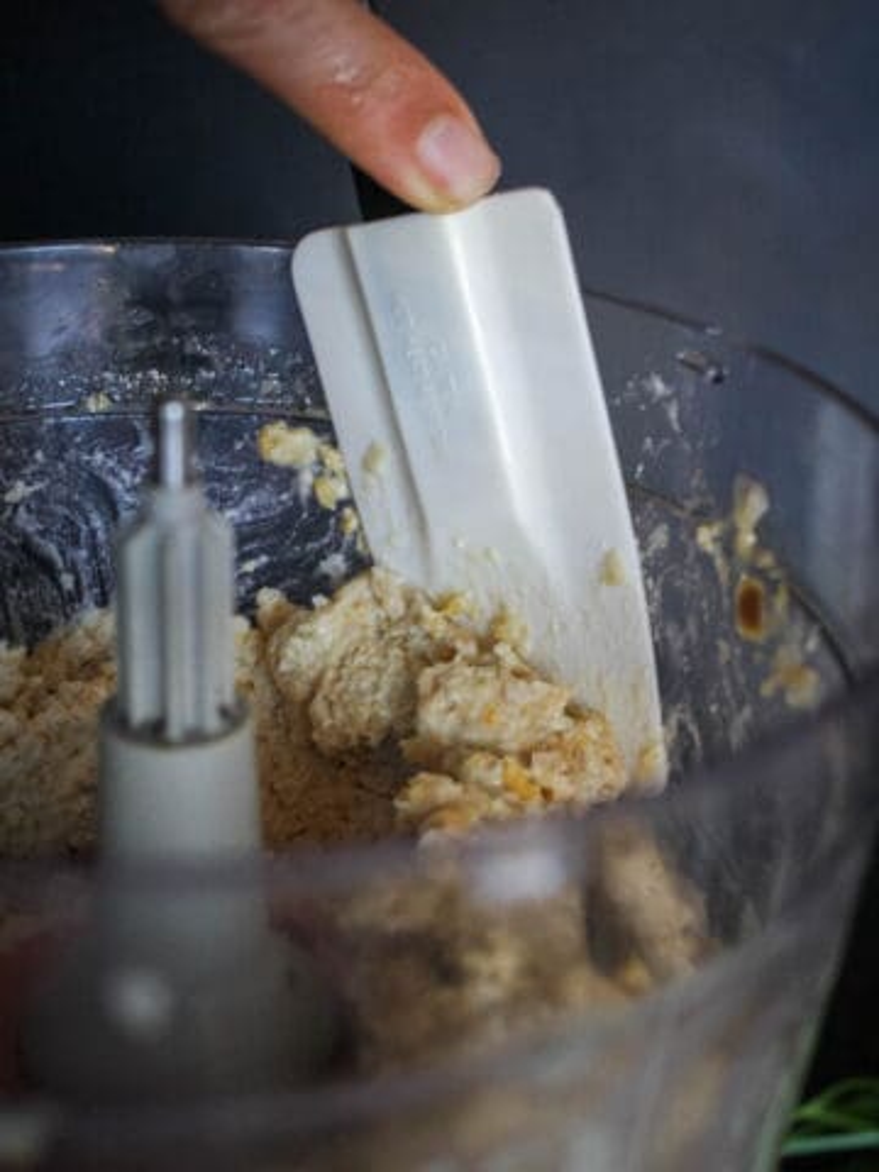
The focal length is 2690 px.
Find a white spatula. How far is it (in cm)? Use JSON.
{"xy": [489, 435], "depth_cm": 45.3}
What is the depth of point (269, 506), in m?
0.490
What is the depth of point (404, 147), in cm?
43.2
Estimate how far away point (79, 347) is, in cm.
48.2
